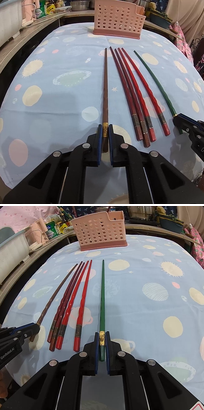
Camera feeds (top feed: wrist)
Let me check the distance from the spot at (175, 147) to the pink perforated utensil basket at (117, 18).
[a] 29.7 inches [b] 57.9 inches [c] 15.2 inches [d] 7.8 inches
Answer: c
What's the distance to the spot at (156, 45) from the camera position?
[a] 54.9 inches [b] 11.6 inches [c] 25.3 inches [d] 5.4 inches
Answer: b
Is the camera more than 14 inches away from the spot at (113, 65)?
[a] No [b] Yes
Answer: a
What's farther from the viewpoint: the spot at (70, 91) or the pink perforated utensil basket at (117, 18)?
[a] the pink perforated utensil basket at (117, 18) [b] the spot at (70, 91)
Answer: a
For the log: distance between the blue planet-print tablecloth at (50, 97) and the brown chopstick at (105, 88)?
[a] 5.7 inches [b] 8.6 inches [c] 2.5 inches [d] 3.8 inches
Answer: d
